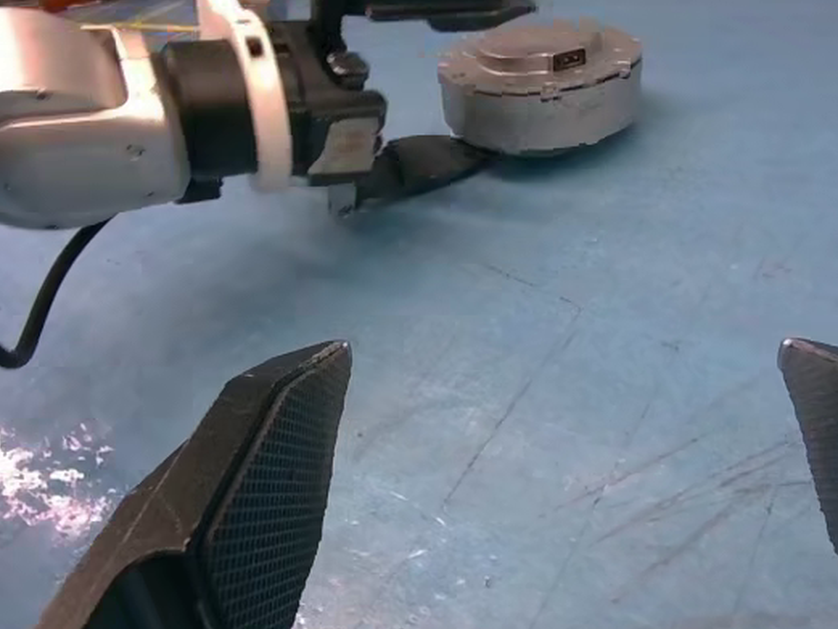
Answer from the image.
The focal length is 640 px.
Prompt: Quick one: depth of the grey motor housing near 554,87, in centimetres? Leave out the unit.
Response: 26.2

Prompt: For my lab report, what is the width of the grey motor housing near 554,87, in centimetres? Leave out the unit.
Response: 8.9

